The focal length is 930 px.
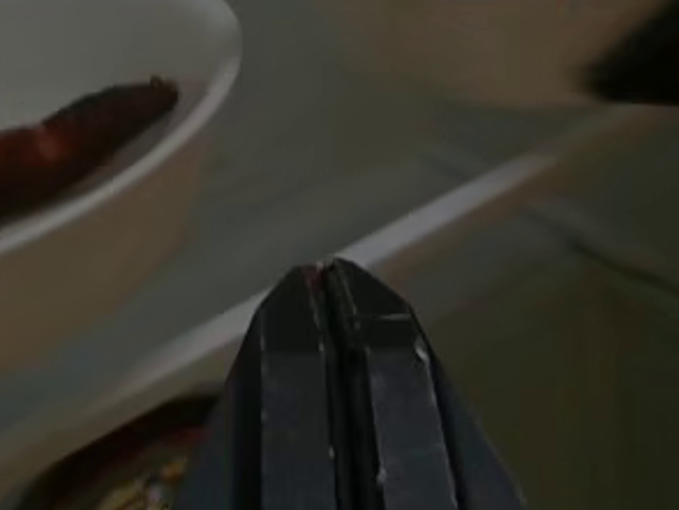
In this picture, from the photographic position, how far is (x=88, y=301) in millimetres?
195

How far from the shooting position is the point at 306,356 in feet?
0.275

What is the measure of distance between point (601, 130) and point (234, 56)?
0.359ft

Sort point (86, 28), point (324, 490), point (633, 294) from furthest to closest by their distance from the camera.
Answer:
point (633, 294) → point (86, 28) → point (324, 490)

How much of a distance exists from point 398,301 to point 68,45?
0.661 feet

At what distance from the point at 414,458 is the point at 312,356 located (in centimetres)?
1.4

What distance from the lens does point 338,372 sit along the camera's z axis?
0.085 m

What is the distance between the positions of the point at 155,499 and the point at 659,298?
0.308 metres

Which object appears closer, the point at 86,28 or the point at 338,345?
the point at 338,345

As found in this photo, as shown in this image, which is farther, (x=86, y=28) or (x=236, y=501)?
(x=86, y=28)

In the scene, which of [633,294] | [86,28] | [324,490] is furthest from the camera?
[633,294]

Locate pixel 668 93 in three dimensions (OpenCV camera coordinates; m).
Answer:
(0.053, -0.026, 0.152)

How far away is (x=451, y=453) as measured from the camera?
7.7cm

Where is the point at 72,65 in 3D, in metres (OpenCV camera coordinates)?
(-0.078, -0.056, 0.263)

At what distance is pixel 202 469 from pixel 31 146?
176 mm

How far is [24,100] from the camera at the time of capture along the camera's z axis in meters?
0.267

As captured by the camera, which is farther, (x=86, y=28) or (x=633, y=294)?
(x=633, y=294)

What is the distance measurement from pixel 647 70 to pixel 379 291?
0.079 m

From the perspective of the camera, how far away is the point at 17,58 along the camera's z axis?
266 mm

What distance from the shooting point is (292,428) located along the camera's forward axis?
0.253ft

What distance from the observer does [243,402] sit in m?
0.081

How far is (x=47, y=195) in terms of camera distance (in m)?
0.233

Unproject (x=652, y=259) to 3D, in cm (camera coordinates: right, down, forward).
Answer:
(17.7, 0.2, 54.2)
